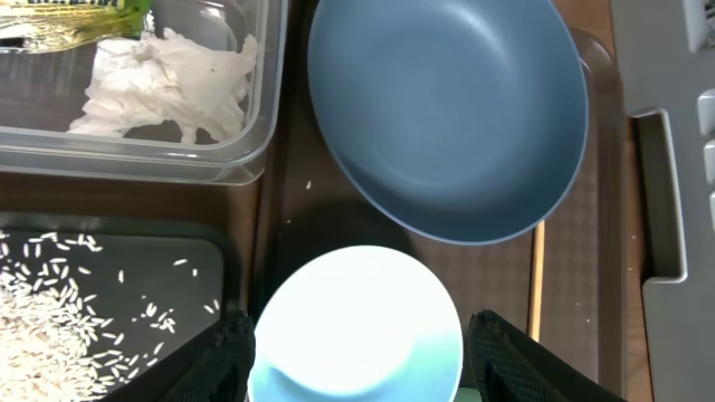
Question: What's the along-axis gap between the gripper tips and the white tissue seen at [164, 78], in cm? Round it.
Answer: 12

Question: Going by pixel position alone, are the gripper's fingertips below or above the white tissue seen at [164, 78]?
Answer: below

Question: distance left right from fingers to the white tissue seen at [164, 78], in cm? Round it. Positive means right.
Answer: -10

